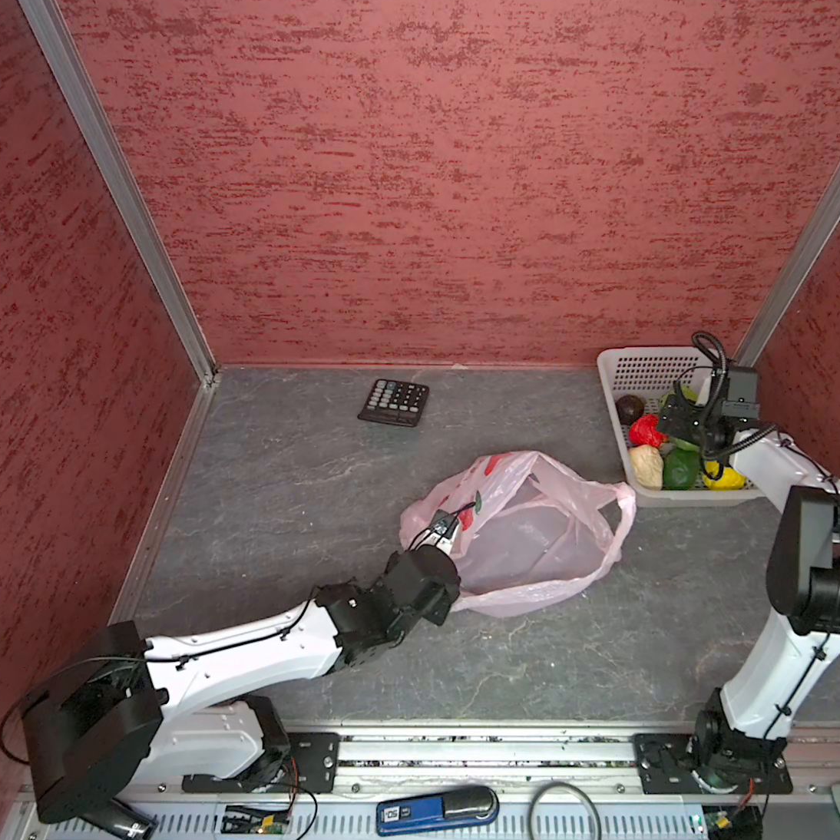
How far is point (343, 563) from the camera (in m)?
0.94
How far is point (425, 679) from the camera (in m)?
0.83
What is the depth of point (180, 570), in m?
0.93
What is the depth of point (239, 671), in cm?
48.7
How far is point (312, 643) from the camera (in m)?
0.54
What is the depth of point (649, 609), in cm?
90.0
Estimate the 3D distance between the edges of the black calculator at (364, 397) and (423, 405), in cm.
12.6
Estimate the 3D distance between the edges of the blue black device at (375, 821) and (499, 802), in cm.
15.5
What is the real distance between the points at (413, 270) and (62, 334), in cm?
58.1
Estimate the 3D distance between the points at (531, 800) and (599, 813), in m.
0.09
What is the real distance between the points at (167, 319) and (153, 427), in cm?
22.5
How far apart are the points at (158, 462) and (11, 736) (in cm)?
50.0
